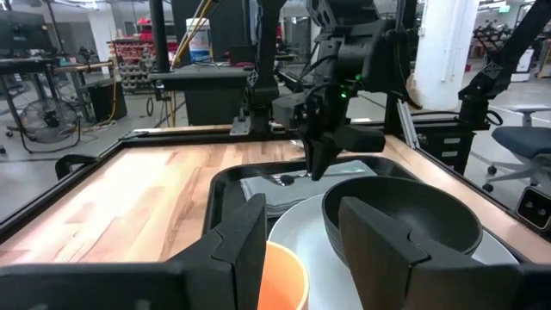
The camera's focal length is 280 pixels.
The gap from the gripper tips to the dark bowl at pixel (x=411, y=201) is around 28.2 centimeters.
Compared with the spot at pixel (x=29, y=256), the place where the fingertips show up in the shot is higher.
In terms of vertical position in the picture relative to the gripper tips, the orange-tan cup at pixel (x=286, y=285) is further down.
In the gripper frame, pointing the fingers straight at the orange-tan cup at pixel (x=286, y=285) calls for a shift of 0.4 centimeters left and 11.4 centimeters down.
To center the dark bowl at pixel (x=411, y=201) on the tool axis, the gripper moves 15.4 centimeters right and 11.3 centimeters down.
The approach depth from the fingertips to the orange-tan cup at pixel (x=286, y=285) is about 7.5 centimeters.
